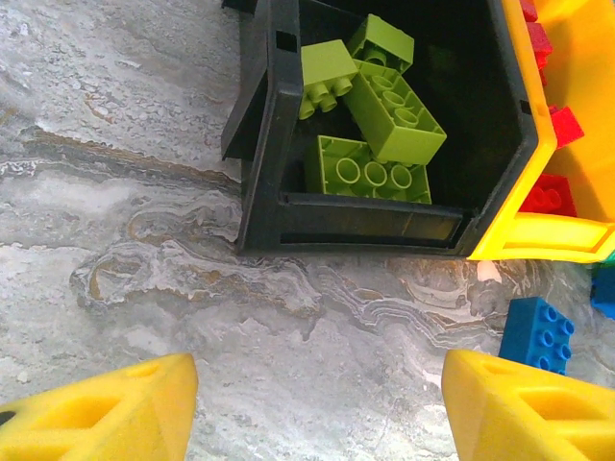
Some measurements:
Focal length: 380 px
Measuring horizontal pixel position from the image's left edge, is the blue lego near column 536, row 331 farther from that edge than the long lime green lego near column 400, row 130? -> yes
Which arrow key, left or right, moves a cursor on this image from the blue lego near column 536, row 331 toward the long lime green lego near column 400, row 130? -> left
